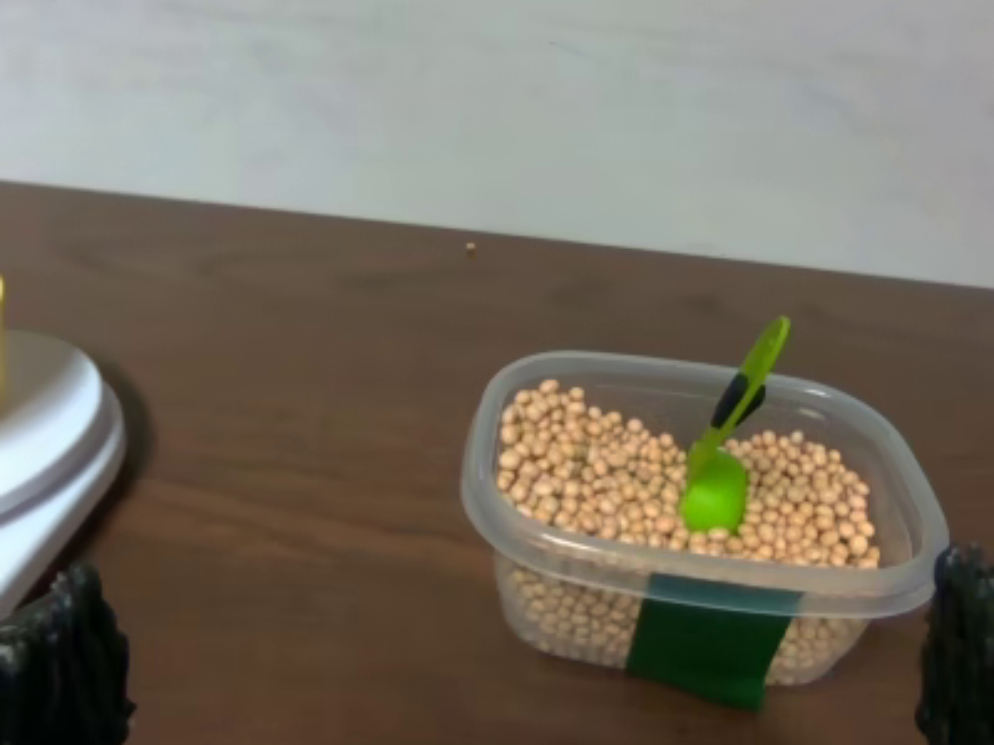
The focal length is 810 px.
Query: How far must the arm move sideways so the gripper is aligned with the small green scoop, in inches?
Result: right: 3.0
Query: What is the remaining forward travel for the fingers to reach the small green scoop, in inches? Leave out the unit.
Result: 7.1
